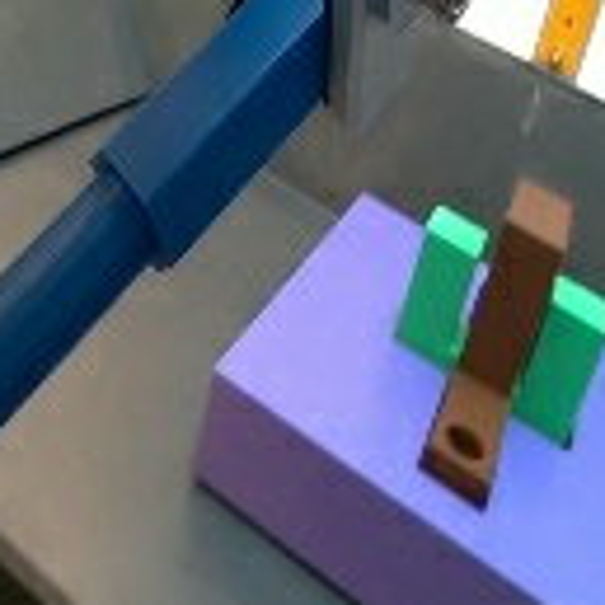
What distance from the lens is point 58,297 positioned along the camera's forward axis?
11.1 centimetres

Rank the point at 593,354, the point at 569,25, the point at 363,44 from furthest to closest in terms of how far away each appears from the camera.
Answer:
the point at 569,25
the point at 593,354
the point at 363,44

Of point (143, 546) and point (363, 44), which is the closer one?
point (363, 44)

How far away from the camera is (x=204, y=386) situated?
429 millimetres

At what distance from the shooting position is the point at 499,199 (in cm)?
59.2

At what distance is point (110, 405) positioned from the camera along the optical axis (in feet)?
1.30

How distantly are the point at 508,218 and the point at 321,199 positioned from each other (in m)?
0.28

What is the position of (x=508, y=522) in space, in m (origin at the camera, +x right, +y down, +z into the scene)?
(0.093, 0.074, 0.347)

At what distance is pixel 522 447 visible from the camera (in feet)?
1.28

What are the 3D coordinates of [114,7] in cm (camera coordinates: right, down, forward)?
(-17.5, -20.6, 65.6)

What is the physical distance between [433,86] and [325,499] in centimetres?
33.3

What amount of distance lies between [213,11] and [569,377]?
0.41 metres

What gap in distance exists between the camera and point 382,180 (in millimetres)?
618

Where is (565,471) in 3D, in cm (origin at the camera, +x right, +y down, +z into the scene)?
(13.4, 6.4, 38.9)

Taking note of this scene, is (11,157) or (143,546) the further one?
(11,157)

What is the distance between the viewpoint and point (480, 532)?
33.6cm

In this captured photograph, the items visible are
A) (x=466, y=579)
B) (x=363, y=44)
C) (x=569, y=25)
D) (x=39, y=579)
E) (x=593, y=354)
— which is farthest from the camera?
(x=569, y=25)

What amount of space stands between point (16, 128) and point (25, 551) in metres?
0.29

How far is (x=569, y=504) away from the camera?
0.37 metres

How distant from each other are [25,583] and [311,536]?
5.69 inches

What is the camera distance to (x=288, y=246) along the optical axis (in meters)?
0.57

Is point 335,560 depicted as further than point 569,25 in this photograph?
No

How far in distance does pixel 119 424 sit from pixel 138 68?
0.36 m
